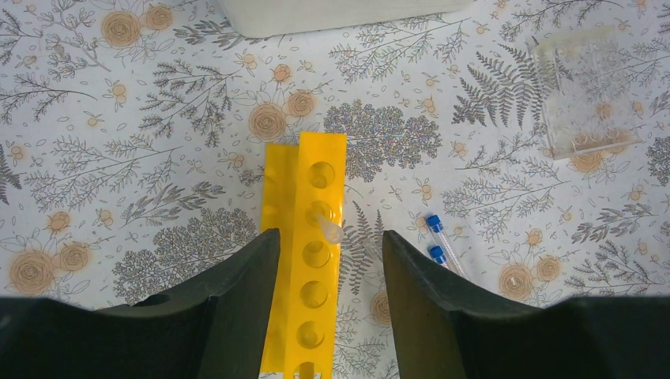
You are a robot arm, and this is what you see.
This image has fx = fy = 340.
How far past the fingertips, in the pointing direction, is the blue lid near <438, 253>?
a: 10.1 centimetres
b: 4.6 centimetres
a
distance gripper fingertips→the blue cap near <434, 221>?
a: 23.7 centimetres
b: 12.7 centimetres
a
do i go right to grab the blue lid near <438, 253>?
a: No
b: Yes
b
